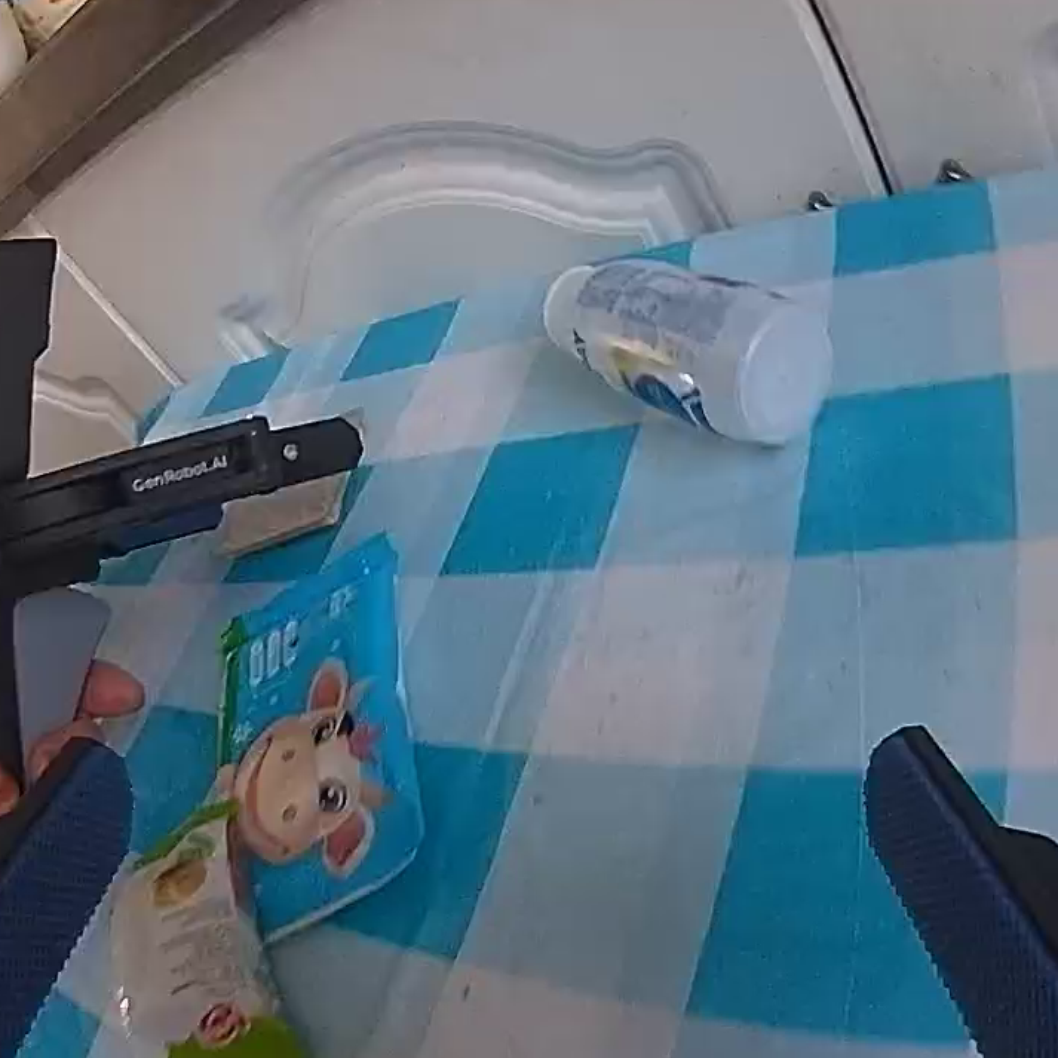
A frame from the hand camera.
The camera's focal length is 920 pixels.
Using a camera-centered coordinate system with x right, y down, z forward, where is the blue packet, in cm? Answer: (-5.3, 6.5, 24.3)
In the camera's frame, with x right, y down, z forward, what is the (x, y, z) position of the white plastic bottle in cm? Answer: (5.4, -3.4, 22.7)
